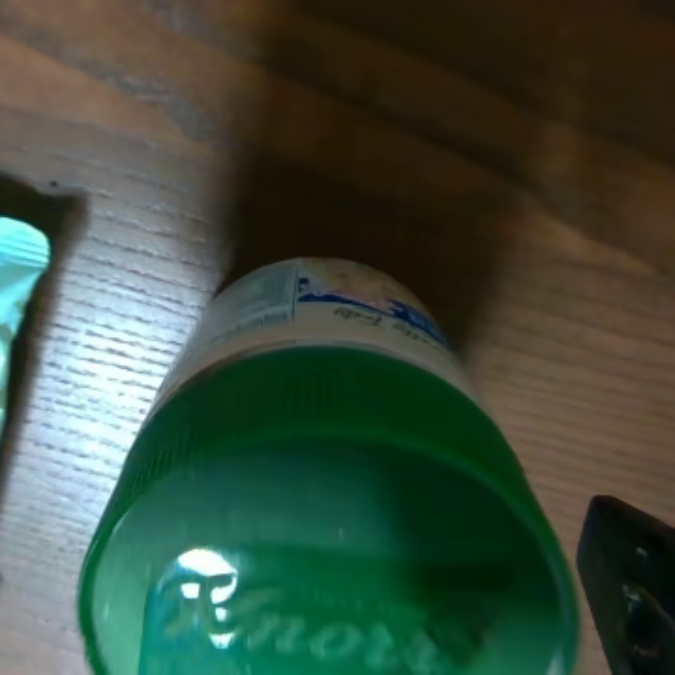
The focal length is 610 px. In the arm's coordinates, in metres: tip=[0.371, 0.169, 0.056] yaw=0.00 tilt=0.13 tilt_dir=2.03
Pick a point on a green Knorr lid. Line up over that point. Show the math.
Green Knorr lid: pixel (327, 542)
Spot straight below the gripper: (259, 558)
Gap right in the image ≈ 0.009 m
Gap up in the image ≈ 0.015 m
Image right, in the arm's axes = (cos(yaw), sin(yaw)) = (cos(0.00), sin(0.00)) = (1.000, 0.000)
Image up, in the arm's axes = (-sin(yaw), cos(yaw)) = (0.000, 1.000)
Move = gap right · image right + gap up · image up = 0.009 · (1.000, 0.000) + 0.015 · (0.000, 1.000) = (0.009, 0.015) m
Target = tip + move = (0.371, 0.169) + (0.009, 0.015) = (0.380, 0.184) m
Distance to move = √(0.009² + 0.015²) = 0.017 m
Lined up already (within 0.02 m)? 0.017 < 0.02, so yes
